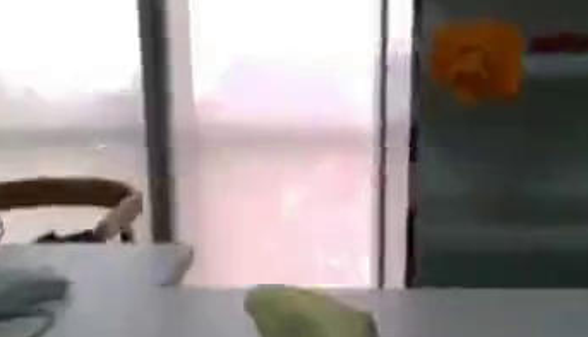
[request] How far off is the surface at (297,45) from whoever took this picture?
[reply] 5.7 feet.
[request] How far away from the viewer does the surface at (247,47) sit?
[reply] 5.8 feet.
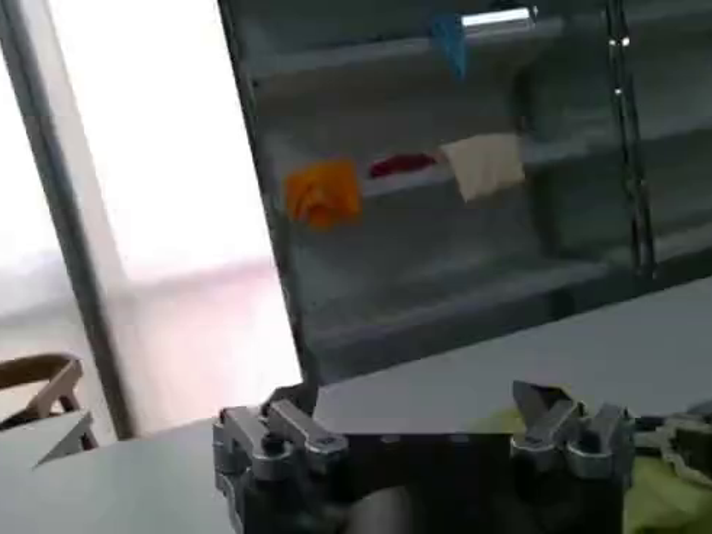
[request] How far off is the surface at (180,340) from whoever took this picture?
[reply] 5.9 feet.
[request] How far away from the viewer does the surface at (624,269) sit?
[reply] 4.3 feet.
